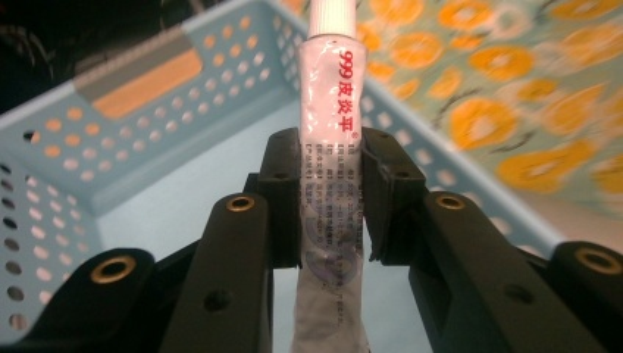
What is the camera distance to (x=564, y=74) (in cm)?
24.1

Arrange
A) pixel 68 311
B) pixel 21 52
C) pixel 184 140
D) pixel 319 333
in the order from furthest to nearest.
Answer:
1. pixel 21 52
2. pixel 184 140
3. pixel 319 333
4. pixel 68 311

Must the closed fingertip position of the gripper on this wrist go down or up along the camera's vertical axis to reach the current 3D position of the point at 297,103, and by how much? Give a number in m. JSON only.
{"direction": "up", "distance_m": 0.057}

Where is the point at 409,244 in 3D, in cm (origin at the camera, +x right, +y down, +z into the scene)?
(2.6, 1.8, 8.5)

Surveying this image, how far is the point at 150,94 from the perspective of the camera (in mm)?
226

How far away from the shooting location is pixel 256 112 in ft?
0.884

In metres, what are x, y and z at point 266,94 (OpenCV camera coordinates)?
(-0.038, -0.069, 0.270)

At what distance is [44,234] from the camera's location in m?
0.195

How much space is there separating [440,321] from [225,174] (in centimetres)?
20.7

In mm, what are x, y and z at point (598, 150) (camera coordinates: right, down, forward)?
(192, -18, 212)

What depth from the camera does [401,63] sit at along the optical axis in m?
0.271

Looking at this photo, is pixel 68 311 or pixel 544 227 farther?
pixel 544 227

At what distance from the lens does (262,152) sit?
0.835 feet

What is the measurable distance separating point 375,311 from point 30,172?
244 millimetres

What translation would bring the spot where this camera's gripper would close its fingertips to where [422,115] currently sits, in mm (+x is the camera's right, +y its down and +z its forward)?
(80, -42, 136)

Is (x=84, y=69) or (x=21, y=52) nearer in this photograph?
(x=21, y=52)

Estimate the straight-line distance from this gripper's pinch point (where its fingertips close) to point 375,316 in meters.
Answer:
0.116

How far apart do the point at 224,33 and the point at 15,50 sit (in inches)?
58.35

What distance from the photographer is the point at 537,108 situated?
0.754ft

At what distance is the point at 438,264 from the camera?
0.222 feet

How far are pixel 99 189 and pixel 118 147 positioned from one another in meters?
0.039

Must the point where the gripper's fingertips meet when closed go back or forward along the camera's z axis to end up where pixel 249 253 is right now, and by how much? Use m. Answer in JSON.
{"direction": "back", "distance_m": 0.047}

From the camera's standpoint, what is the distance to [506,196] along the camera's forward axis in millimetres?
124

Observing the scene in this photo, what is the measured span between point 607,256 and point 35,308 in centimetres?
22.9

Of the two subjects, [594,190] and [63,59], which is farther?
[63,59]

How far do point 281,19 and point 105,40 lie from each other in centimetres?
175.3

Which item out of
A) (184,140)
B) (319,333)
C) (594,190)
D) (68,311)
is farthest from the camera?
(184,140)
